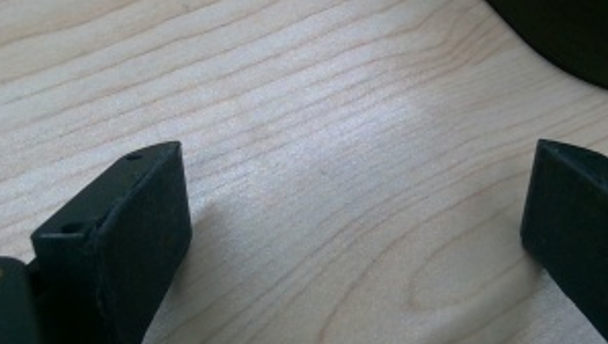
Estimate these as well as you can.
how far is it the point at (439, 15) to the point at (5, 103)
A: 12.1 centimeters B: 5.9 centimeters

A

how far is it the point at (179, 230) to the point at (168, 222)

0.8 centimeters

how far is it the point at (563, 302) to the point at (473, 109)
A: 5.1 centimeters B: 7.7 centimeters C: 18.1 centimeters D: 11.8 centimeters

A

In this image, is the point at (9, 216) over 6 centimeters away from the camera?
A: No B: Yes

B

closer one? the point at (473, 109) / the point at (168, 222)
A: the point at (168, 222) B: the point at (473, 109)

A

